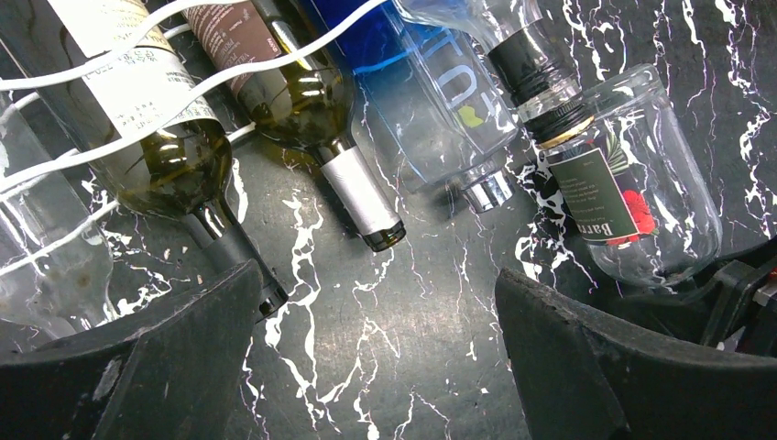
To center on the blue bottle seen at (x=416, y=63), the arm must translate right.
To grasp the black cap seen at (x=527, y=59), the jaws have to slide right.
The side offset from the fingertips to the dark green wine bottle seen at (x=166, y=176) works out to 11.7 cm left.
Only counting the approach direction, the black cap seen at (x=527, y=59) is forward of the fingertip plane by 8.7 cm.
Measured along the approach axis, the fingertips are short of the dark green wine bottle seen at (x=166, y=176) by 7.8 cm.
